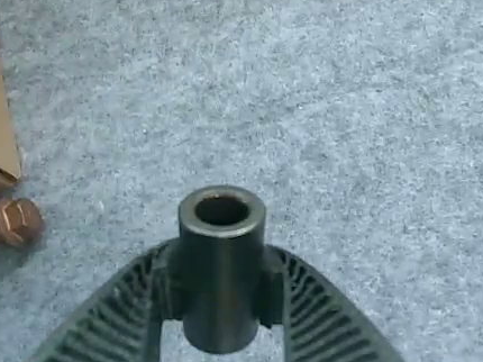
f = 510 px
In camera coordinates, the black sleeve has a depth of 4.3 inches.
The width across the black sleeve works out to 0.7 inches.
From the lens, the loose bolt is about 7.5 inches away.
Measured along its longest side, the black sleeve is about 1.6 inches.
